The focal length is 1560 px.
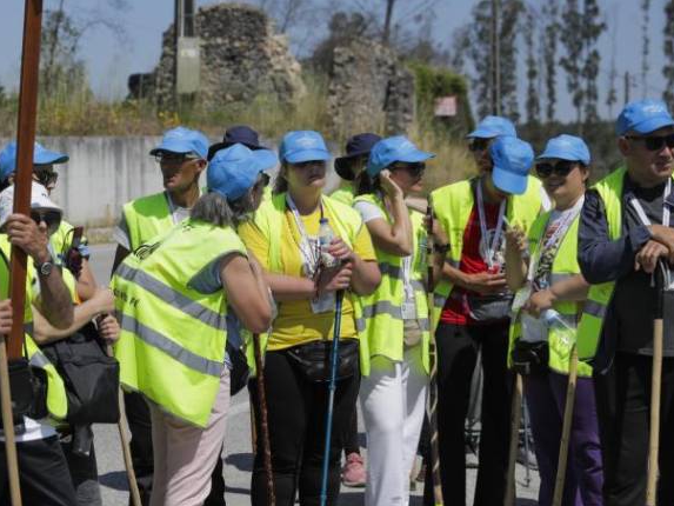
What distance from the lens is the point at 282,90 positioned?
127ft

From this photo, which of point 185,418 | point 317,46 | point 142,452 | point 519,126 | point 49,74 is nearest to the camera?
point 185,418

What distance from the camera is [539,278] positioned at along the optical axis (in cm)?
758

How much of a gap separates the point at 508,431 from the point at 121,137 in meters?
22.6

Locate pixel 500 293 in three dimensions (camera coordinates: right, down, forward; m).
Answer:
(0.82, 0.21, 7.99)

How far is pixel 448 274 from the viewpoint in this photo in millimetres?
8079

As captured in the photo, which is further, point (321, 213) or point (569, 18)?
point (569, 18)

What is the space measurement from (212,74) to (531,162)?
3165 centimetres

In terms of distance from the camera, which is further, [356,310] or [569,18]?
[569,18]

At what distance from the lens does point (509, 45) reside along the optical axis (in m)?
62.7

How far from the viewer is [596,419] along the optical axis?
745 centimetres

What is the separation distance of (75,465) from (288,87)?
33.4 metres

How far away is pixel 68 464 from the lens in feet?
19.1

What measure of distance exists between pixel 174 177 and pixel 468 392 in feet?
6.33

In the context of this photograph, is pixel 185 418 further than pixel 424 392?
No

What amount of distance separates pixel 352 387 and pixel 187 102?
27861 millimetres

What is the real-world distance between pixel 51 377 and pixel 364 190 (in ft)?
8.78

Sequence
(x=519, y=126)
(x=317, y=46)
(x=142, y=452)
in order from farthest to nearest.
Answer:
(x=519, y=126) → (x=317, y=46) → (x=142, y=452)

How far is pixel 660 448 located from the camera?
263 inches

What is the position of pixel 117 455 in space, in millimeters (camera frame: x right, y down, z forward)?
(-1397, 1291, 9848)

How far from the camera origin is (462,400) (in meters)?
8.08

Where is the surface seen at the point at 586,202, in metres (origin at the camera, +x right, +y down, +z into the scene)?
(1.04, -0.21, 6.71)

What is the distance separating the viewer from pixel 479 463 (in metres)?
8.20
